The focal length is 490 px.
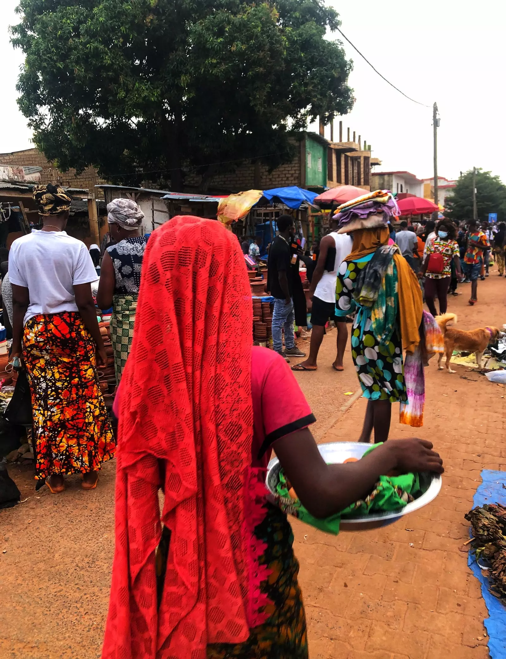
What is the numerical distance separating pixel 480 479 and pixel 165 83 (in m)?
15.6

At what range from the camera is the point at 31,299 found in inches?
135

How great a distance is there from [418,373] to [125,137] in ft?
55.0

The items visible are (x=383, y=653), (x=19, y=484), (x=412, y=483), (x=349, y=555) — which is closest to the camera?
(x=412, y=483)

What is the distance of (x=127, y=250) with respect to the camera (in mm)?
3818

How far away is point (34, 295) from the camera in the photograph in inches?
135

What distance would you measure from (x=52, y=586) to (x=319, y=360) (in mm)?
5277

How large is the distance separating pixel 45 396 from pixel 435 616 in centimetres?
282

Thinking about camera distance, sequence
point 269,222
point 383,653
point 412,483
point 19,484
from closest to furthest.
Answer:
point 412,483
point 383,653
point 19,484
point 269,222

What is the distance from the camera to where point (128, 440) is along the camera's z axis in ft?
3.74

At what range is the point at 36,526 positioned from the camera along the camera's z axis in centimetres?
328

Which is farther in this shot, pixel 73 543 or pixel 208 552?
pixel 73 543

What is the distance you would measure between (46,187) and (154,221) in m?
13.3

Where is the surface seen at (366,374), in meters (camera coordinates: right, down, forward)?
(0.84, 0.34, 3.62)

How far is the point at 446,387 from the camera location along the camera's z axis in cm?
617

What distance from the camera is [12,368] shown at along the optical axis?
390cm

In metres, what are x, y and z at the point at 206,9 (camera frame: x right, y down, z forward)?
(-1.45, -10.05, 15.31)

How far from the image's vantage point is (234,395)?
3.58ft

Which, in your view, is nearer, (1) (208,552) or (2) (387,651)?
(1) (208,552)

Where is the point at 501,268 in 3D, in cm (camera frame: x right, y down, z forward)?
(907, -223, 1780)

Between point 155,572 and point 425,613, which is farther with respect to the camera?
point 425,613

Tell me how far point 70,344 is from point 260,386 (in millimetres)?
2724

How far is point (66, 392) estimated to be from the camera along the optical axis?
358cm
